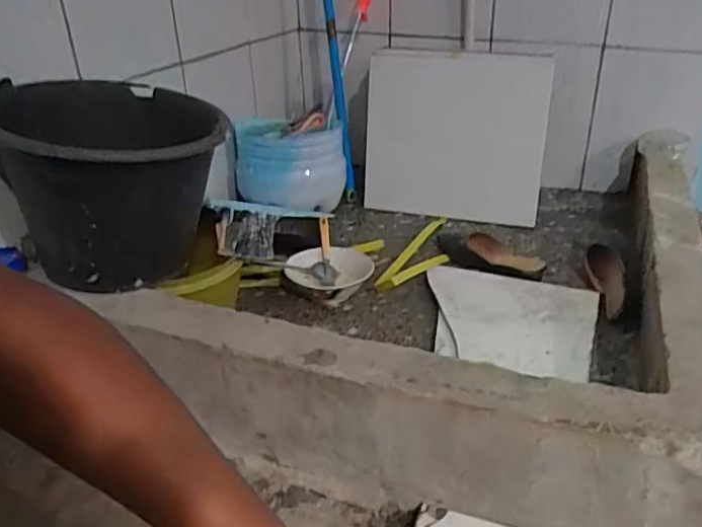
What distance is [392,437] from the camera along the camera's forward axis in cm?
69.7

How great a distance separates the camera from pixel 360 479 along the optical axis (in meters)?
0.753

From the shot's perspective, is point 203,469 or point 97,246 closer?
point 203,469

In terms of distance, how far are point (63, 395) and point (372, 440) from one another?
415mm

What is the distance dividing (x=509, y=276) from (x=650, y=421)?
492 mm

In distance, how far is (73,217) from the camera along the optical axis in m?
0.729

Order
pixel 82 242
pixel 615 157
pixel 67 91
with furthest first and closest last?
pixel 615 157 → pixel 67 91 → pixel 82 242

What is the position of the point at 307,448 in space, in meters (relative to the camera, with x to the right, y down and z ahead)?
(-0.055, 0.235, 0.762)

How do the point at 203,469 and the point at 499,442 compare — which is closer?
the point at 203,469

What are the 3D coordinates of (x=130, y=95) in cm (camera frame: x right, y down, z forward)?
(-31.6, -24.0, 87.7)

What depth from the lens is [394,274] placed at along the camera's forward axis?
3.628ft

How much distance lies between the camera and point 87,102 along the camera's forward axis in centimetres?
86.7

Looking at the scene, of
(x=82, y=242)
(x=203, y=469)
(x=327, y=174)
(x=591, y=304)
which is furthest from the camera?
(x=327, y=174)

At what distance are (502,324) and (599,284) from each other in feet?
0.787

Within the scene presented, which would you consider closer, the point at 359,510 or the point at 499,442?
the point at 499,442

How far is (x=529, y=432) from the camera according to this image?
0.621 m

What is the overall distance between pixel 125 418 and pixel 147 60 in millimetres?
848

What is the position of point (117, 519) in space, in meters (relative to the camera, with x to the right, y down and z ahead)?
(-0.291, 0.319, 0.763)

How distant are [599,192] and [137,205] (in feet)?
3.667

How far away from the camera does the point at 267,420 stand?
0.764 meters

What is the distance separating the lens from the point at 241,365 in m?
0.728

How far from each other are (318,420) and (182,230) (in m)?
0.308

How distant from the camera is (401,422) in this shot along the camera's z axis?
0.679 meters
